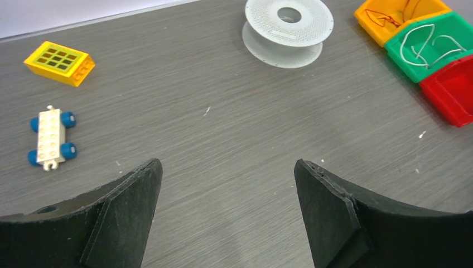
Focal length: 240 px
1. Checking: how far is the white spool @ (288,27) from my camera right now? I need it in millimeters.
512
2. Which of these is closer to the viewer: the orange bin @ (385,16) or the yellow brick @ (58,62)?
yellow brick
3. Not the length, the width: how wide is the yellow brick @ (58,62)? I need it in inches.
2.8
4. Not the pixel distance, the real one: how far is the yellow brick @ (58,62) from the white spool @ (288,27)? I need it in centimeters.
46.5
